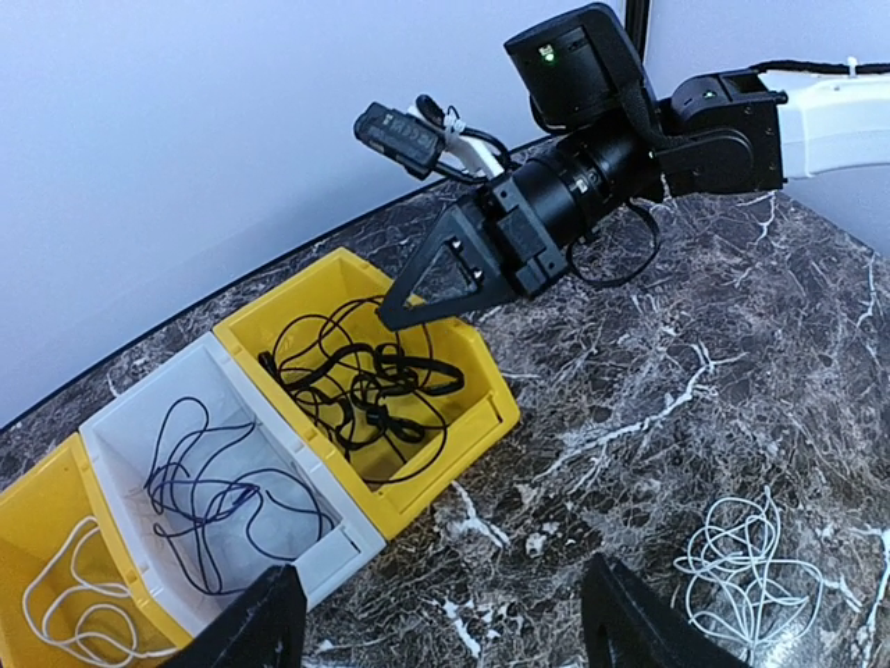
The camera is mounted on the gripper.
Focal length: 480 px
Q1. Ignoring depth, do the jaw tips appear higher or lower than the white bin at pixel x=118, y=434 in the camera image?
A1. lower

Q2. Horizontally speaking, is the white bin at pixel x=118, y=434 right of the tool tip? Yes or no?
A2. no

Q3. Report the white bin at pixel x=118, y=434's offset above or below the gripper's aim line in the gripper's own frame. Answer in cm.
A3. down: 8.9 cm

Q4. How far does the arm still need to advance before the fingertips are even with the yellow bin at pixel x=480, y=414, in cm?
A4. about 18.8 cm

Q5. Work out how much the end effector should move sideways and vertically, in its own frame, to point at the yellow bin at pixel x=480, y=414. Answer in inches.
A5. right: 1.0 in; down: 3.0 in

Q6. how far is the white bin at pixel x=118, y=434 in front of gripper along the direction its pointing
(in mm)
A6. about 162 mm

